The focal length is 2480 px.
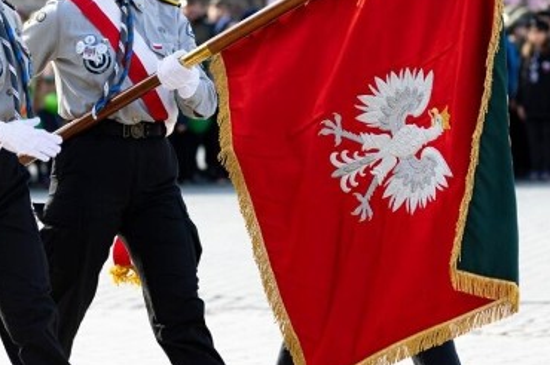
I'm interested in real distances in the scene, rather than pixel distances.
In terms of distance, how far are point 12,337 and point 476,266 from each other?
1.64 meters

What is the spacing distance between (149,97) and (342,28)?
0.73 metres

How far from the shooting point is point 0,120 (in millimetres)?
8102

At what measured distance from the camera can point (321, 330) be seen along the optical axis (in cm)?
853

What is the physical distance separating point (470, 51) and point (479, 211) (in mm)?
556

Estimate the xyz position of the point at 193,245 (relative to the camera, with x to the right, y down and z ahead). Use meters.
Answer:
(-0.28, 0.21, 8.43)

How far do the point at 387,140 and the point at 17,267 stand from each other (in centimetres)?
137

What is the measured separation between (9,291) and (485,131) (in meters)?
1.77

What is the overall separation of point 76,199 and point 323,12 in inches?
42.3

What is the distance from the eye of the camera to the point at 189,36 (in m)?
8.69

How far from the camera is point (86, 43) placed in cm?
837

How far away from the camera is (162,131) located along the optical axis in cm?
843

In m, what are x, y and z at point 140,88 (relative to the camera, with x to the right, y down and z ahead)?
(-0.44, -0.31, 8.11)

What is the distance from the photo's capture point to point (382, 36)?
8.52 meters

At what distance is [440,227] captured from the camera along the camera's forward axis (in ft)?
28.0

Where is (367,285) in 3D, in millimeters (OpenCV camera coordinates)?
(319, 355, 8522)

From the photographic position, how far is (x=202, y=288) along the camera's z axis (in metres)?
15.5

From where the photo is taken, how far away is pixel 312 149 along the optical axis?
27.9ft
